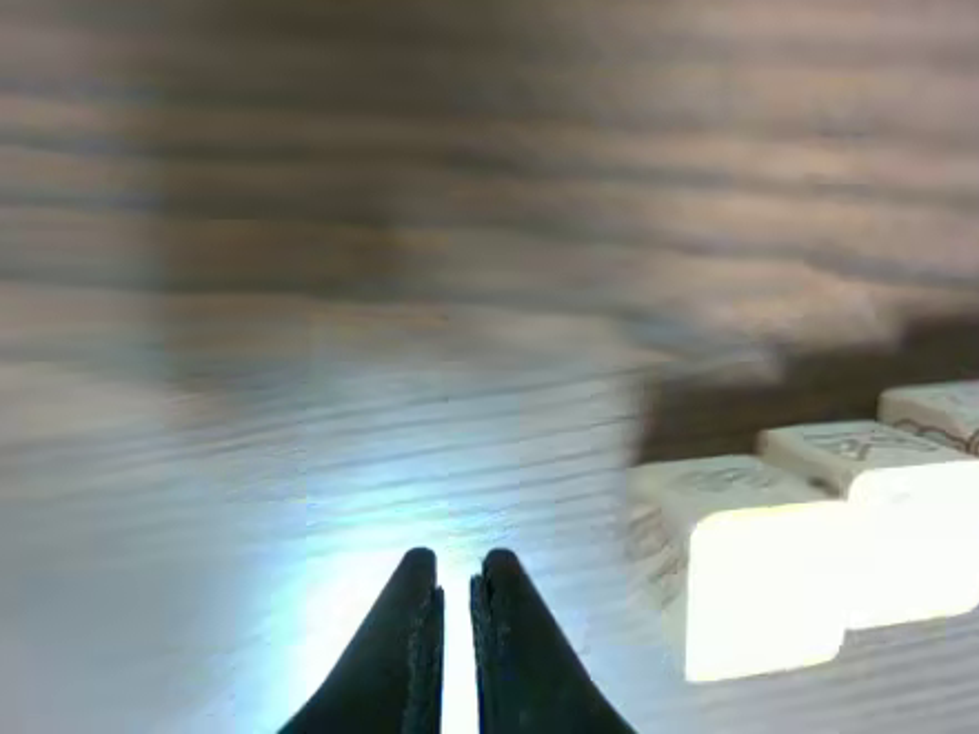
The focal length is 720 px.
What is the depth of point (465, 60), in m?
0.127
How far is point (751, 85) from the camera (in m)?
0.137
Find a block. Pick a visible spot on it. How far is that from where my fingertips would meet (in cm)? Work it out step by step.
Where the fingertips would meet: at (446, 590), depth: about 9.5 cm
Block: at (915, 486), depth: about 12.3 cm
Ahead = object depth - fingertip depth = 12.3 - 9.5 = 2.8 cm
Right of the fingertips: about 8.0 cm
Down from the fingertips: about -0.8 cm
Distance = sqrt(ahead^2 + right^2 + down^2) = sqrt(2.8^2 + 8.0^2 + (-0.8)^2) = 8.5 cm
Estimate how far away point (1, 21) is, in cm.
11.2
